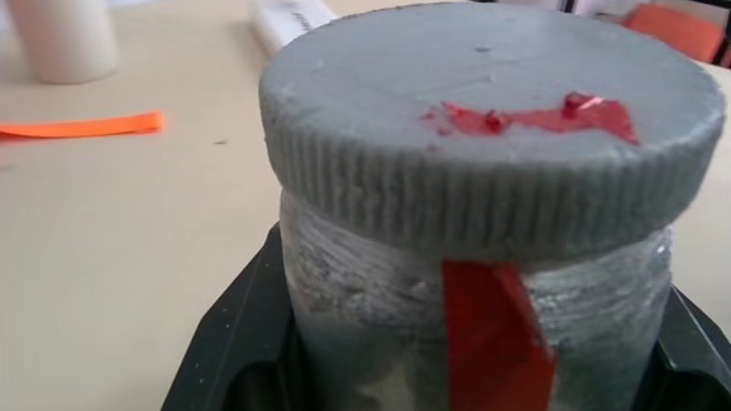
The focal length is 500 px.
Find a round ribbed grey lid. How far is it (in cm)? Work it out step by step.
Position in the image: (524, 192)
Edges: (266, 132), (720, 132)
Size in the image = 720 - 266 = 454 px
Physical size ≈ 5.0 cm
Depth = focal length · physical size / size in the image = 500 · 5.0 / 454 = 5.5 cm
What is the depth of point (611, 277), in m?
0.054
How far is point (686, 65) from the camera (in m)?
0.062
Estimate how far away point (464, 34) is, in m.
0.065
